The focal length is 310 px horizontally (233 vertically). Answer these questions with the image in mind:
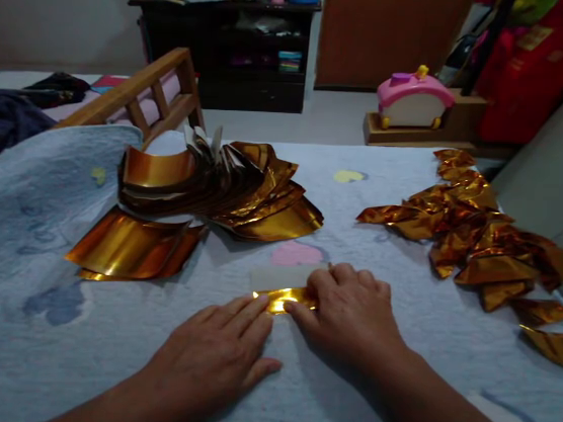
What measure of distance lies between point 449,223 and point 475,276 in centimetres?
9.9

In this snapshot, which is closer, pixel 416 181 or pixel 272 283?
pixel 272 283

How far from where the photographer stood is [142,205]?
46.8cm

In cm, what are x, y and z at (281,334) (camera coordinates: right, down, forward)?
(0.0, 17.2, 33.6)

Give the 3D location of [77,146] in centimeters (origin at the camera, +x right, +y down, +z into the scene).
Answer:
(-35.2, -14.8, 53.3)

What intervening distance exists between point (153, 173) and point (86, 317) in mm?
246

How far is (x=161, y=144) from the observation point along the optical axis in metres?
0.628

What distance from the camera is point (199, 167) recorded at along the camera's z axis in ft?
1.428

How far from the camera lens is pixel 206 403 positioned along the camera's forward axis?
252 mm

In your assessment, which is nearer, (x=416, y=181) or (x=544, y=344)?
(x=544, y=344)

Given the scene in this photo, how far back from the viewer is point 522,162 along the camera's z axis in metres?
1.068

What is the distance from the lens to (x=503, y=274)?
362 millimetres

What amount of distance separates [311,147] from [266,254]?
370mm

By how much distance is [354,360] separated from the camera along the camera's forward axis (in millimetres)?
282

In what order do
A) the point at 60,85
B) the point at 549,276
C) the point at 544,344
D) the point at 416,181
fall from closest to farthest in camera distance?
the point at 544,344
the point at 549,276
the point at 416,181
the point at 60,85

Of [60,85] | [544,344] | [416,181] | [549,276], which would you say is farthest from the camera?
[60,85]

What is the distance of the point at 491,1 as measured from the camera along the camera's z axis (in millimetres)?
1352

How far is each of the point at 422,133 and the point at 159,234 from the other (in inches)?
42.68

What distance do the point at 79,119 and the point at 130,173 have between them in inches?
9.42

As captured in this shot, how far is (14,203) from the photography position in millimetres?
432

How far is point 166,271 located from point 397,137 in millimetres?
1101

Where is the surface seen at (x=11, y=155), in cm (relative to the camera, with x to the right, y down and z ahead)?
(-39.7, -10.9, 45.3)
